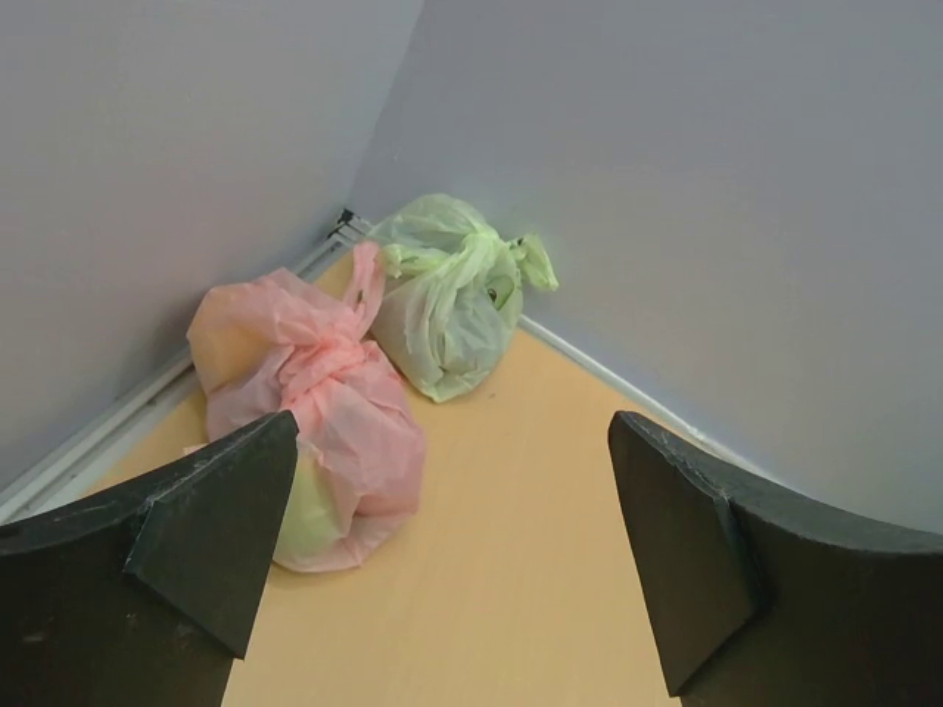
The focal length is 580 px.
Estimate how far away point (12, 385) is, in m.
0.371
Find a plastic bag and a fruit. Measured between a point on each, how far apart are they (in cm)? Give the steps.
Plastic bag: pixel (354, 426), depth: about 42.1 cm
Fruit: pixel (314, 519), depth: about 41.3 cm
Difference across the image: about 7.1 cm
Depth difference = 42.1 - 41.3 = 0.8 cm
Total distance = sqrt(difference across the image^2 + depth difference^2) = sqrt(7.1^2 + 0.8^2) = 7.1 cm
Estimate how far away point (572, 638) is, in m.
0.525
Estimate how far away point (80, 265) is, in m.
0.367
